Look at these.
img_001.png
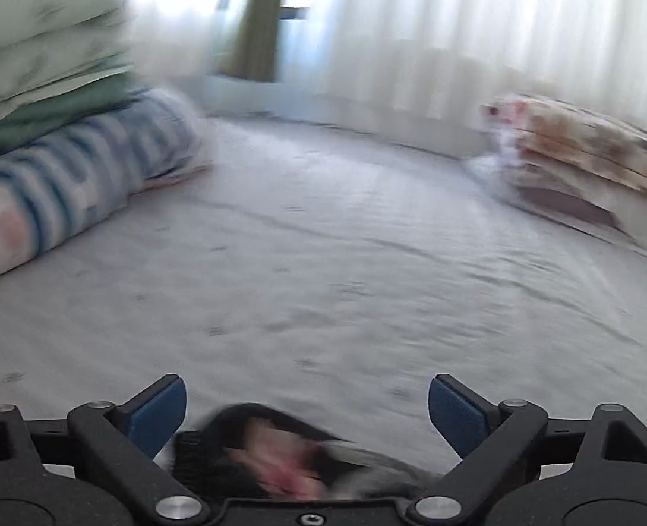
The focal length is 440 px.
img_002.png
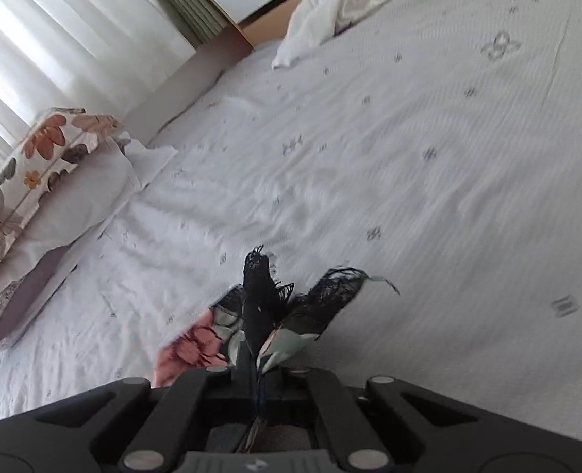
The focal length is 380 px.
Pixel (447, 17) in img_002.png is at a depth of 434mm.
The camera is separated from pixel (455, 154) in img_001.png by 1615mm.
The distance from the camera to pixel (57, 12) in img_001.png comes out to 368mm.
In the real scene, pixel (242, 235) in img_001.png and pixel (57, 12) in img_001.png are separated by 370mm, point to point.
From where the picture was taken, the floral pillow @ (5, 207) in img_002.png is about 783mm away.
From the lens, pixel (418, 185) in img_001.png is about 1098mm away.
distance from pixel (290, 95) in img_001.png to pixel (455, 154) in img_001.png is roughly 672mm
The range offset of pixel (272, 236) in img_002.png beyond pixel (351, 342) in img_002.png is 139mm.
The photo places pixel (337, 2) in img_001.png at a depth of 1484mm.
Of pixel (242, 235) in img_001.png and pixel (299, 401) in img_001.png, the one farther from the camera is pixel (242, 235) in img_001.png.
